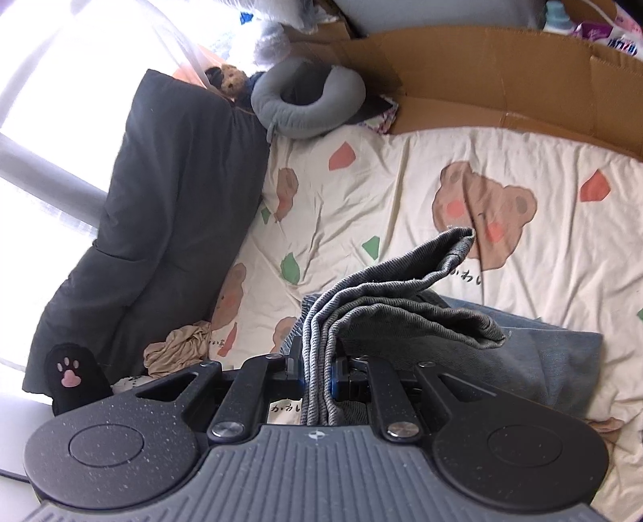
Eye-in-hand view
**whether point (468, 148) is farther from the viewer than the cushion at (161, 209)
Answer in JSON.**
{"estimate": false}

**Is the neck pillow at (308, 107) nearer than 34 inches to the camera or not? Answer in JSON.**
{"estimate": true}

**distance camera the crumpled cloth at (181, 349)
Answer in inches. Answer in JSON.**
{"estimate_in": 28.7}

**Relative to the camera, is point (486, 126) farther off than point (160, 174)? Answer in JSON.**
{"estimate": false}

**Point (267, 89) closer than 50 inches to the lens? Answer in JSON.**
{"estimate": true}

